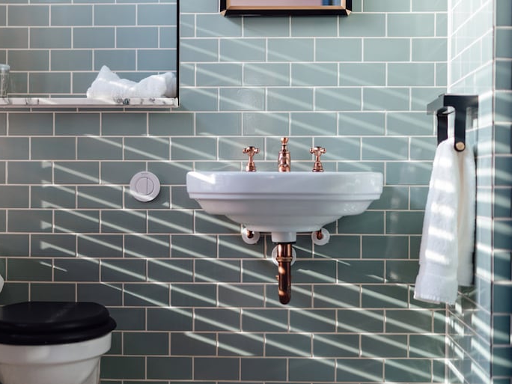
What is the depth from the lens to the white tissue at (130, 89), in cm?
211.7
